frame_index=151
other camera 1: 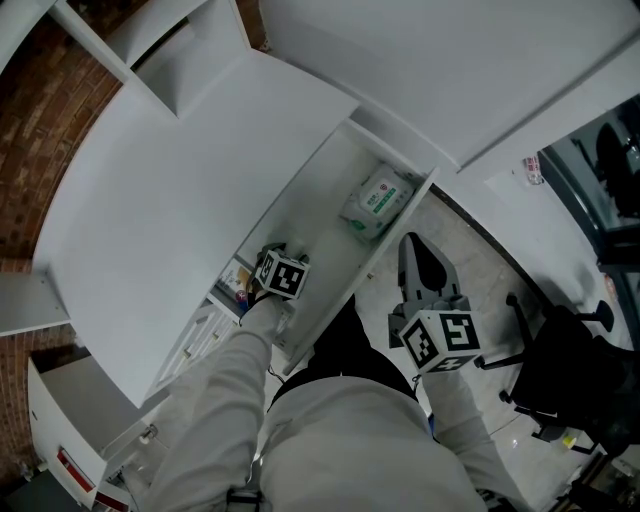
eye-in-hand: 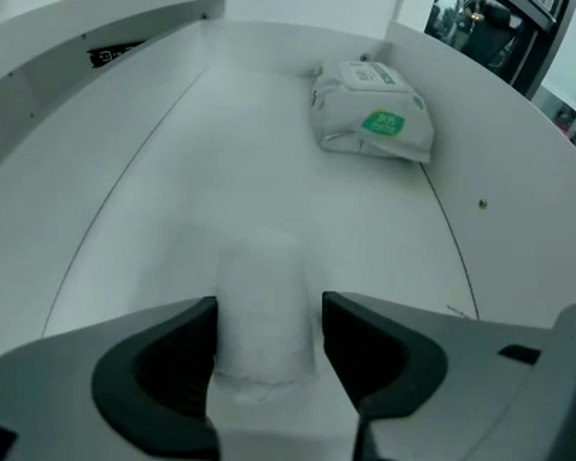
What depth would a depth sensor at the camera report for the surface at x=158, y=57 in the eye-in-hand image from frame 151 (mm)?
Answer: 148 millimeters
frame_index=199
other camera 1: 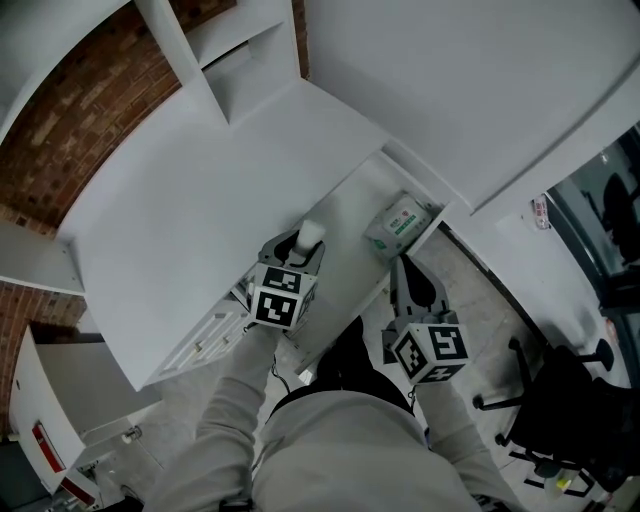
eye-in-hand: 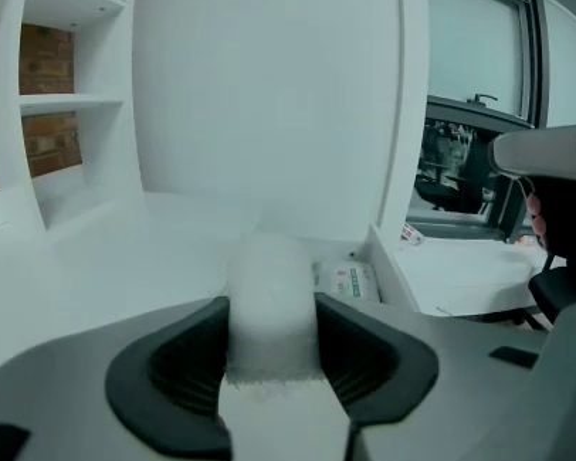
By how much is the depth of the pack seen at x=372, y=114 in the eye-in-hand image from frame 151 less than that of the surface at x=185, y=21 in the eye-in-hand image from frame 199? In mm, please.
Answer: 317 millimeters
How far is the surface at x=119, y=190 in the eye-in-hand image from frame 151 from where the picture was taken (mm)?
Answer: 145 millimeters
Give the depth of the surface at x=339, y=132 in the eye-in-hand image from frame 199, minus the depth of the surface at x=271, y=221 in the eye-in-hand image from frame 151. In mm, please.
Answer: 508 millimeters
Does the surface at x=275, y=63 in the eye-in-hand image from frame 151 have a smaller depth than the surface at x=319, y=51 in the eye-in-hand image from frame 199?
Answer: Yes
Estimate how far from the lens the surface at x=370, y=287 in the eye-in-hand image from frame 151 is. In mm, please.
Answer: 142 millimeters
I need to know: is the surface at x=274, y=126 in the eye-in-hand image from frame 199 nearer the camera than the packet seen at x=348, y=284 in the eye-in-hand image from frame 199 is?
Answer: No
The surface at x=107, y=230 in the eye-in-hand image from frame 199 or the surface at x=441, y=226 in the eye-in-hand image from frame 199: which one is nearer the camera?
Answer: The surface at x=107, y=230 in the eye-in-hand image from frame 199
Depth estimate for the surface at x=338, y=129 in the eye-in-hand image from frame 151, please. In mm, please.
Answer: 184 millimeters
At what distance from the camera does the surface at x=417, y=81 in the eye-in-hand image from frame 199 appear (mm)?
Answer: 551 millimeters
